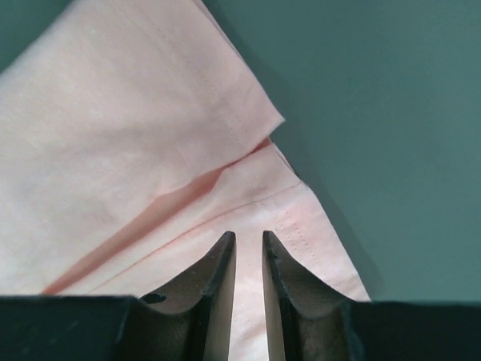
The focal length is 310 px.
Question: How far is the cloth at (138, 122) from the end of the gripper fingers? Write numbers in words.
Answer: eight centimetres

